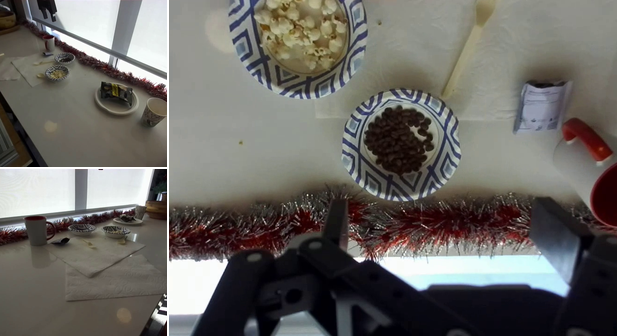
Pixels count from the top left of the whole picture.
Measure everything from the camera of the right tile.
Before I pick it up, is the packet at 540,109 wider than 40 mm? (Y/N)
Y
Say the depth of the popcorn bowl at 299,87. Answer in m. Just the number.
0.40
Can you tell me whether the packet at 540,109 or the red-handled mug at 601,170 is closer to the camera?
red-handled mug
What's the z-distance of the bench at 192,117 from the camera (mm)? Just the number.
455
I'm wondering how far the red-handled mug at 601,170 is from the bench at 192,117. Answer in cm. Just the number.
50
